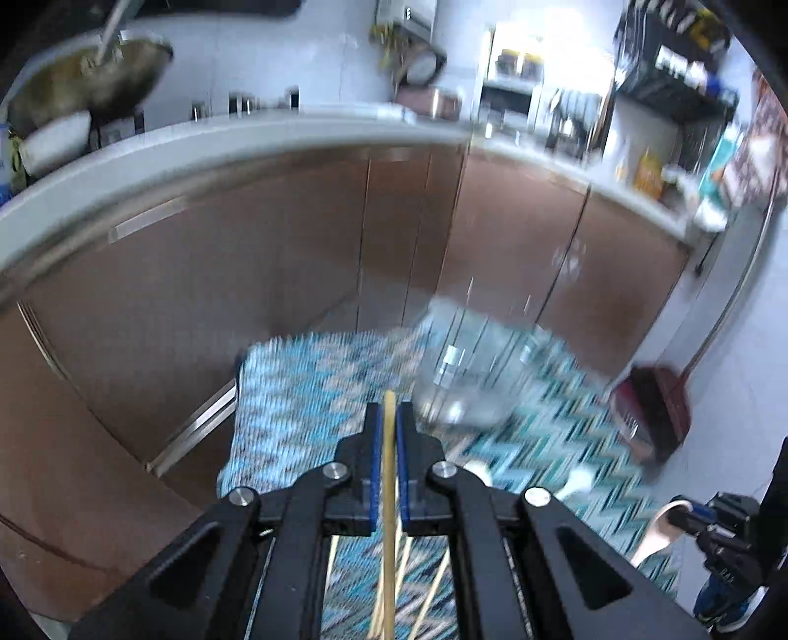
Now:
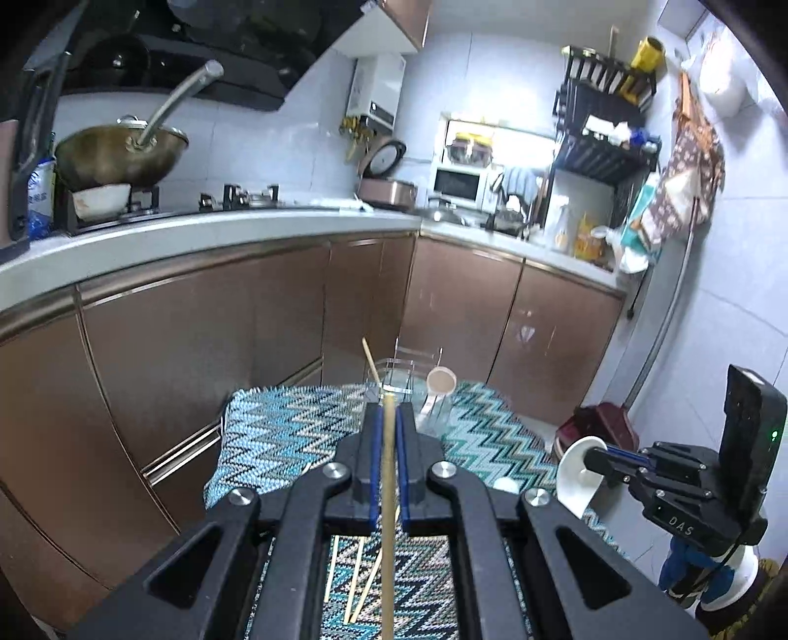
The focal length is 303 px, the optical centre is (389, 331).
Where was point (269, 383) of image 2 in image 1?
[295, 326]
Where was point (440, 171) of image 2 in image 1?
[485, 87]
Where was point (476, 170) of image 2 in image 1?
[527, 88]
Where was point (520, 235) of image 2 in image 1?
[580, 160]
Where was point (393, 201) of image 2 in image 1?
[434, 114]
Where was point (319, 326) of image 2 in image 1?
[356, 255]
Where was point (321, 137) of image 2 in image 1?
[348, 47]
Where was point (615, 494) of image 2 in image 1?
[658, 466]
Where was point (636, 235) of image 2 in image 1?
[716, 188]
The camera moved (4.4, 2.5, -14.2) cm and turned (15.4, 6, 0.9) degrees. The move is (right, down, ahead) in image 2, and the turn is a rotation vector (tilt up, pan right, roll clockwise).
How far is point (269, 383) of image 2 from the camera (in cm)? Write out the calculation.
Match in image 1: (295, 326)
Lens distortion: too large to triangulate
Depth by eye ≈ 64.6 cm
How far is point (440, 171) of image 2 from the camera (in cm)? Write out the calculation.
Match in image 1: (485, 87)
Lens distortion: too large to triangulate
Depth by eye ≈ 156.9 cm
